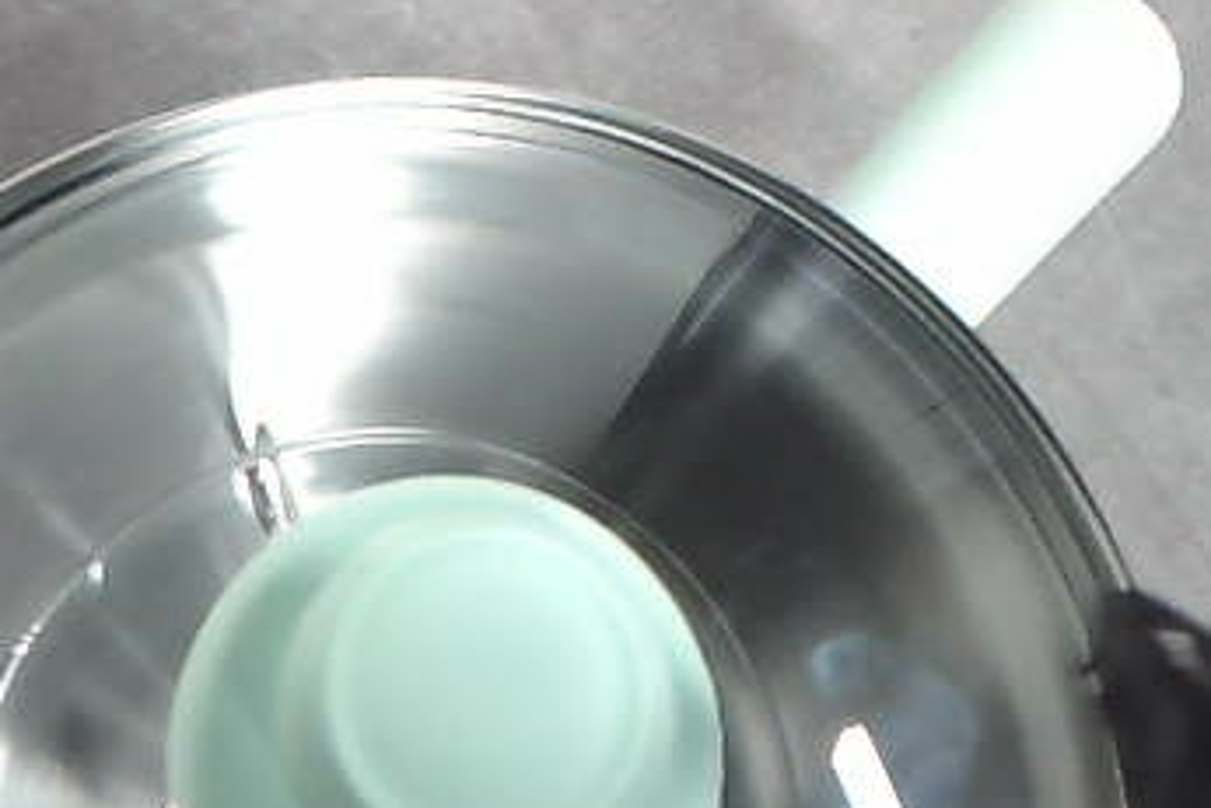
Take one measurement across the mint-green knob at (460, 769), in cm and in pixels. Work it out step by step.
Physical size ≈ 4.8 cm
Endpoints: (166, 769), (722, 769)
Size in the image = 722 - 166 = 556 px
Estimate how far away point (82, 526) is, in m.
0.180
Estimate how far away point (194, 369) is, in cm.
18.3
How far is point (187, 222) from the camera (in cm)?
17.9
